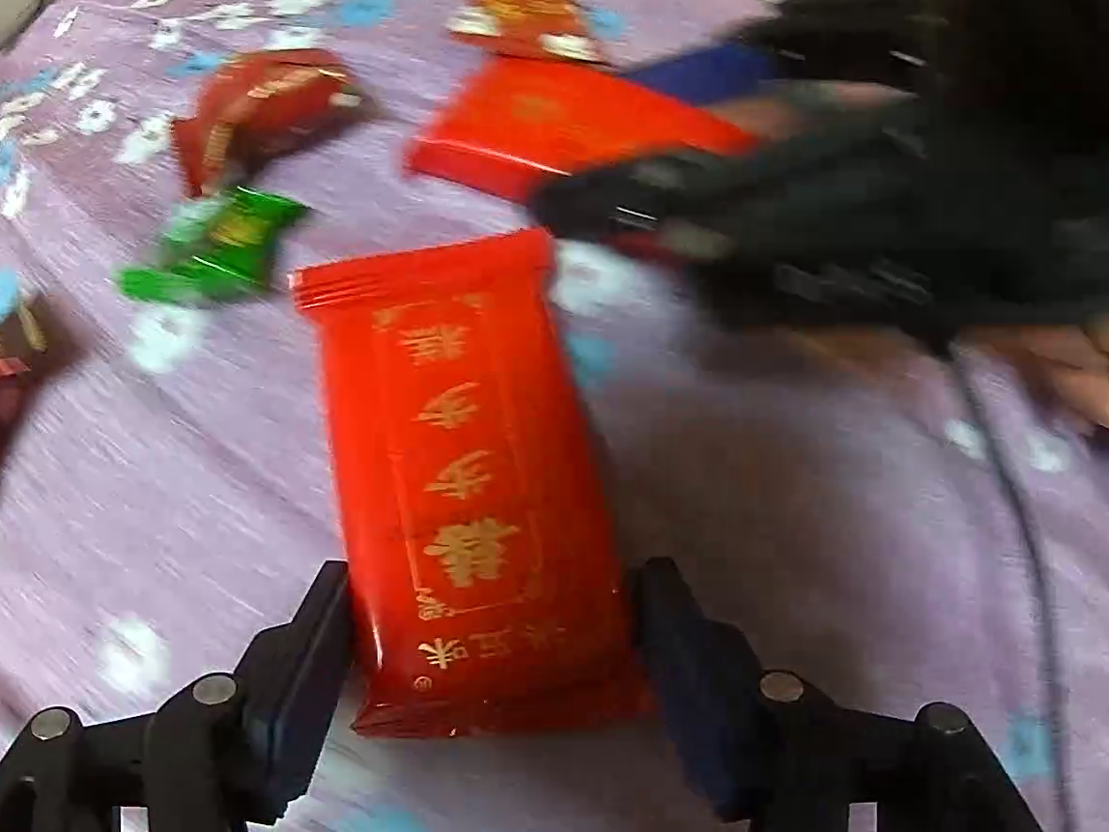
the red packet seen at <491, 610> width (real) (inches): 2.0
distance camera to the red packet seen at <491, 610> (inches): 4.0
